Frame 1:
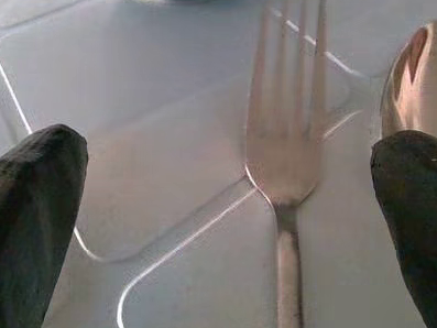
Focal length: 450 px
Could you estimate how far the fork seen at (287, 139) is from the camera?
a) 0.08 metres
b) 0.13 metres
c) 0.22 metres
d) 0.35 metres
b
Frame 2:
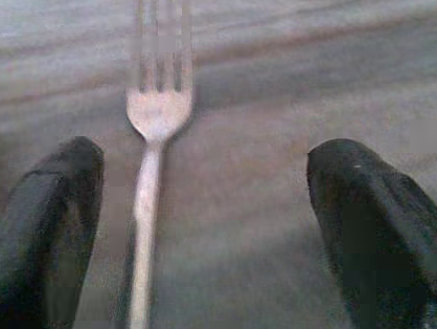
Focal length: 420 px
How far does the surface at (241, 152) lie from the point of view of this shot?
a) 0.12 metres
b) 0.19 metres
a
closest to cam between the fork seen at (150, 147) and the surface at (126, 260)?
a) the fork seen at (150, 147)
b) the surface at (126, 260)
b
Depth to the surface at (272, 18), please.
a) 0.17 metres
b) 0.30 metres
a
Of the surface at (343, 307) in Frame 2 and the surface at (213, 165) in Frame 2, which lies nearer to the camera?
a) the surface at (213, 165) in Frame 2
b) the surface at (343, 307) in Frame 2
b
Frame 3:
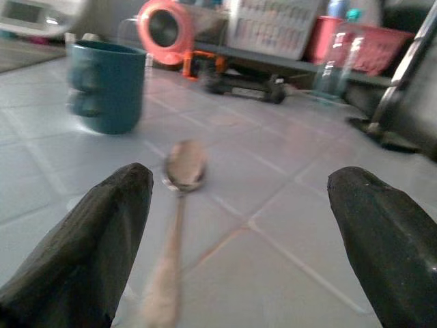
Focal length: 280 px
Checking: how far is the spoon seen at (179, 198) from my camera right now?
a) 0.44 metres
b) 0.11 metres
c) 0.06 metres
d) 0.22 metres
d
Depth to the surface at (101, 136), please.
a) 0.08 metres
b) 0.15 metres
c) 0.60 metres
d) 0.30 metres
d
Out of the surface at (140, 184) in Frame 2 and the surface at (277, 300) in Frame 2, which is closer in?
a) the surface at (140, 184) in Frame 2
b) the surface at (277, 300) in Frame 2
b
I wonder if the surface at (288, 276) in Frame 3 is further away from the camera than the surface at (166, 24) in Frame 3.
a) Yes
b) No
b
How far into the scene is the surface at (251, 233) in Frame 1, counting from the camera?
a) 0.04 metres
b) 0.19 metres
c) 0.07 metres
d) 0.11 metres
d
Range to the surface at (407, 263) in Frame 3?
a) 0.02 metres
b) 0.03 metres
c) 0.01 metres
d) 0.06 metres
d
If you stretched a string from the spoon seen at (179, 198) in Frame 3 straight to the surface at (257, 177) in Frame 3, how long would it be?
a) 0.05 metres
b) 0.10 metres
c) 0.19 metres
b
